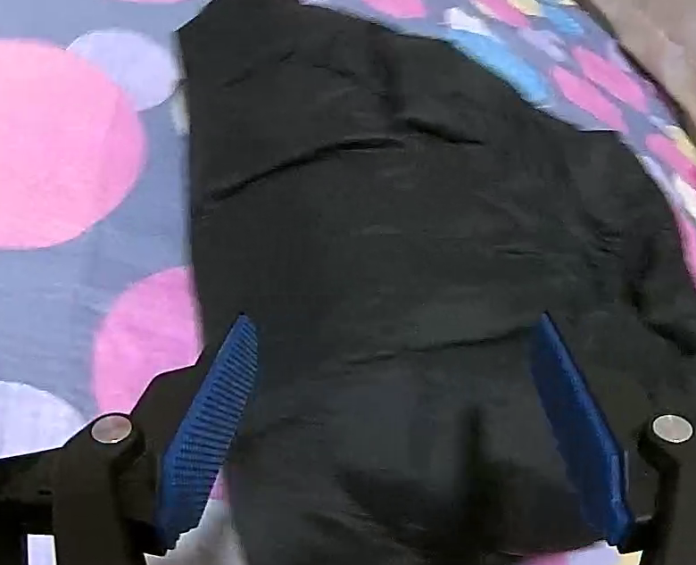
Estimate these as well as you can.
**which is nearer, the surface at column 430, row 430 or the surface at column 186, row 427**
The surface at column 186, row 427.

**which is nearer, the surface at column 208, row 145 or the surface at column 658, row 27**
The surface at column 208, row 145.

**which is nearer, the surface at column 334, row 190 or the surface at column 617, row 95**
The surface at column 334, row 190.

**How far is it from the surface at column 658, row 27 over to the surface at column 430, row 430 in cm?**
About 90.5 cm.

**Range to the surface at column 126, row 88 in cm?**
About 33.3 cm.

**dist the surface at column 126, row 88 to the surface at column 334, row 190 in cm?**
About 20.8 cm.

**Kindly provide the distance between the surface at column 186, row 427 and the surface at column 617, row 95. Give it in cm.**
About 81.7 cm.

